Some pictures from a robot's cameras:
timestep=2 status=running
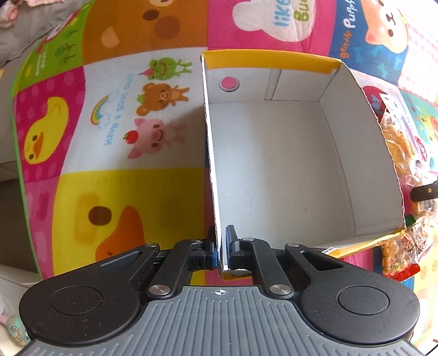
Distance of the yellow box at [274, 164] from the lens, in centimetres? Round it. 20 centimeters
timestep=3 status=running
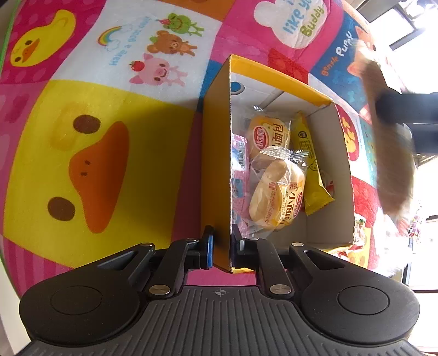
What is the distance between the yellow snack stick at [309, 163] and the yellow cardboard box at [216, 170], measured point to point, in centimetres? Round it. 12 centimeters
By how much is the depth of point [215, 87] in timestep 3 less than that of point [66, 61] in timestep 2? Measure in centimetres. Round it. 4 centimeters
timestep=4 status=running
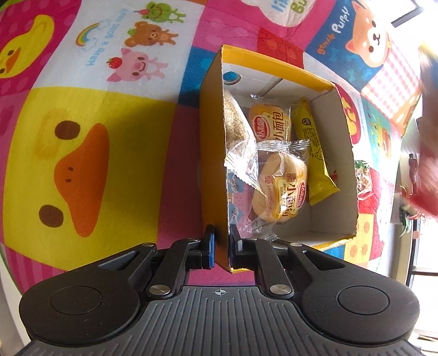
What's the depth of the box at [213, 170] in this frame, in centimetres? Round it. 15 centimeters
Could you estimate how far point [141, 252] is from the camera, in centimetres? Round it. 8 centimeters
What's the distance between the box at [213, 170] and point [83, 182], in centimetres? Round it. 13 centimeters
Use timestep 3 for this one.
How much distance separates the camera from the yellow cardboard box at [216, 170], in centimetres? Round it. 16 centimeters
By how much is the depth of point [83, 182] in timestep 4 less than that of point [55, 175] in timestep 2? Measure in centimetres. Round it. 5 centimeters
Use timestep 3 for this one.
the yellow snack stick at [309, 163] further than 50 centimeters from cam No
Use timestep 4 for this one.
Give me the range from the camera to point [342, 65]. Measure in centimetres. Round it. 33 centimeters
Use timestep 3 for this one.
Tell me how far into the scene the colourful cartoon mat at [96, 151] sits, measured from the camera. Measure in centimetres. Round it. 17 centimeters
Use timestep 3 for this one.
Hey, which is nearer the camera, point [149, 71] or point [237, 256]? Point [237, 256]
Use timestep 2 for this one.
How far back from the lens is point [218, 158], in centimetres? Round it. 20 centimeters
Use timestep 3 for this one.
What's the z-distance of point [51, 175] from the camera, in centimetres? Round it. 15 centimeters
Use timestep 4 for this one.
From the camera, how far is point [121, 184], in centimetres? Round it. 18 centimeters
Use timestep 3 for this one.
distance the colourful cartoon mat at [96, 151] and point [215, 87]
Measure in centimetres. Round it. 13 centimeters
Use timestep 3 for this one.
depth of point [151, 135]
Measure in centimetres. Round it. 20 centimeters
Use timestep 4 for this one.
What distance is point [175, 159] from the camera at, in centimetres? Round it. 21 centimeters
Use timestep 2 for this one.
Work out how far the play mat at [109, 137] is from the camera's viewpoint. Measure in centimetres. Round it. 23 centimeters
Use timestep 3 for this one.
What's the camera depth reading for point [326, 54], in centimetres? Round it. 31 centimeters
